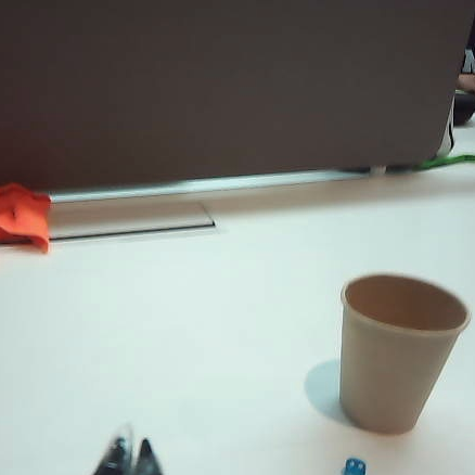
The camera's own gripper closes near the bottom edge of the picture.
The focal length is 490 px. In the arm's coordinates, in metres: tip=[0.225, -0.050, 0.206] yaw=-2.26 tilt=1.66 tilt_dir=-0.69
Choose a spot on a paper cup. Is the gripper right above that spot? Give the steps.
Paper cup: at (399, 349)
Spot straight below the gripper: below the picture
Error right in the picture ≈ 0.135 m
Error up in the picture ≈ 0.180 m
Picture right, in the arm's axes = (cos(yaw), sin(yaw)) = (cos(-2.26), sin(-2.26)) = (-0.636, -0.772)
Picture up, in the arm's axes = (-sin(yaw), cos(yaw)) = (0.772, -0.636)
Move = error right · picture right + error up · picture up = 0.135 · (-0.636, -0.772) + 0.180 · (0.772, -0.636) = (0.053, -0.219) m
Target = tip + move = (0.225, -0.050) + (0.053, -0.219) = (0.278, -0.269) m
Length of the move = √(0.053² + (-0.219)²) = 0.225 m
Lined up (within 0.02 m)? 0.225 ≥ 0.02, so no
